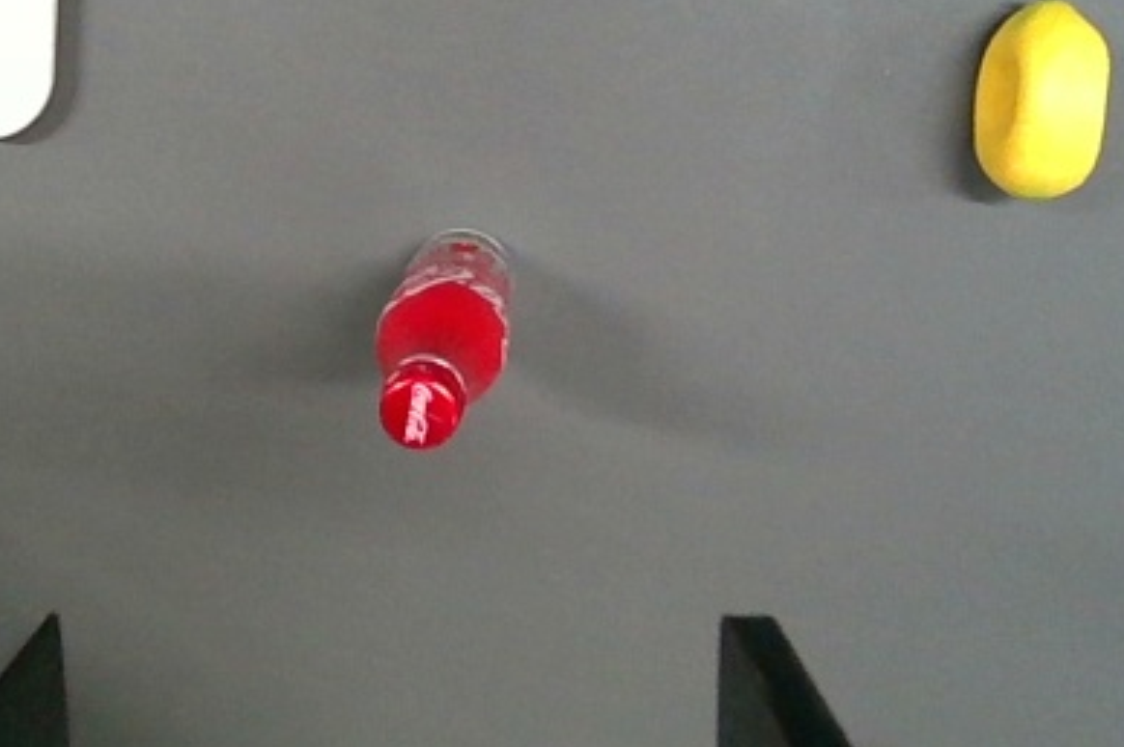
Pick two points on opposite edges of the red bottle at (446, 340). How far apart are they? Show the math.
Physical size ≈ 5.2 cm
Edges: (378, 340), (508, 340)
Size in pixels = 508 - 378 = 130 px
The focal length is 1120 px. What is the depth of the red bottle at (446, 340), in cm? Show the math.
Depth = focal length * physical size / size in pixels = 1120 * 5.2 / 130 = 44.8 cm
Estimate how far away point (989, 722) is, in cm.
58.0
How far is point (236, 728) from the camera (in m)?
0.62
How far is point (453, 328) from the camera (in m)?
0.41
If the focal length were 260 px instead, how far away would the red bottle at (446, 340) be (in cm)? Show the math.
Depth = focal length * physical size / size in pixels = 260 * 5.2 / 130 = 10.4 cm
